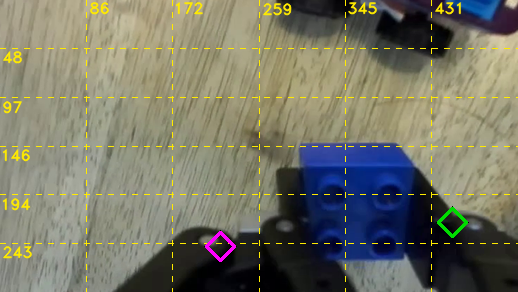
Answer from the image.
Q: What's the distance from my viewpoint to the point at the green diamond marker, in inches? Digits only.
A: 5.1
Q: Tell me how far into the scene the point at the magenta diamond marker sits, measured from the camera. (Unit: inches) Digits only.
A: 4.6
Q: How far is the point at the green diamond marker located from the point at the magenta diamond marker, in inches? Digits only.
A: 2.3
